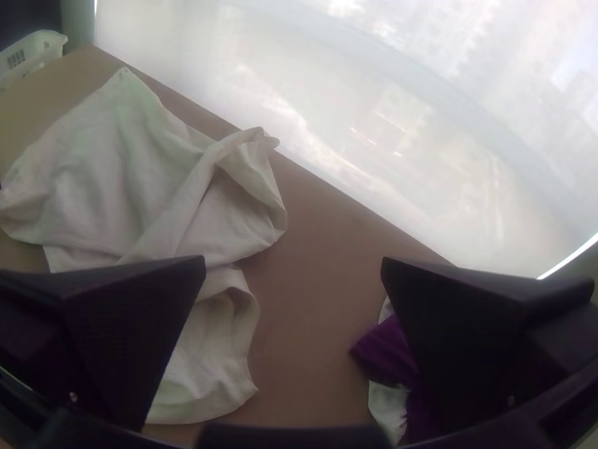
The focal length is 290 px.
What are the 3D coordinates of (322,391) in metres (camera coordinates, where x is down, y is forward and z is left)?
(0.216, 0.322, -0.030)

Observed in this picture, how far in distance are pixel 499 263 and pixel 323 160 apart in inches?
23.30

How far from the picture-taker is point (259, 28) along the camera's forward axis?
575 mm

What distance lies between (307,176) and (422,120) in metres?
0.29

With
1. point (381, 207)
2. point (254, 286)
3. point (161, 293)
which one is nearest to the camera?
point (161, 293)

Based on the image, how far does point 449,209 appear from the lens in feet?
2.13

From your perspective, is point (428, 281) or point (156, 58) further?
point (156, 58)

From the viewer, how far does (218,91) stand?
76.9 centimetres

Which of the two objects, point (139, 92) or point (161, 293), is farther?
point (139, 92)

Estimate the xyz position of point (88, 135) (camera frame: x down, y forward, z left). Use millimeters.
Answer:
(-145, 382, 371)

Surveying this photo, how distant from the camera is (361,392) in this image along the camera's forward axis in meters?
0.33

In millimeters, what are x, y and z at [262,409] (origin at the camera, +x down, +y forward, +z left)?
(226, 291, 42)

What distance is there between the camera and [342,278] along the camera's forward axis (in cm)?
42.0

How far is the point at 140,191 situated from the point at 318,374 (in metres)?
0.36

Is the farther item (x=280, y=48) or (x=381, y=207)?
(x=381, y=207)

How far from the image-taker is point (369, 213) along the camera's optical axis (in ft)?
1.65

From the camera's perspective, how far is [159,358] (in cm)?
7.4

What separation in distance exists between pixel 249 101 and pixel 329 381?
71.2 centimetres

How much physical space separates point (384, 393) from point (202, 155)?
17.81 inches

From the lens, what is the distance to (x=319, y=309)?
38.3 cm

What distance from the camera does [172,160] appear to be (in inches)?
17.17

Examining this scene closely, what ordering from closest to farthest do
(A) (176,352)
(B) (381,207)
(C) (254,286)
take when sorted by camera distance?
1. (A) (176,352)
2. (C) (254,286)
3. (B) (381,207)

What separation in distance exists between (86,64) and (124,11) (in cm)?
40.4
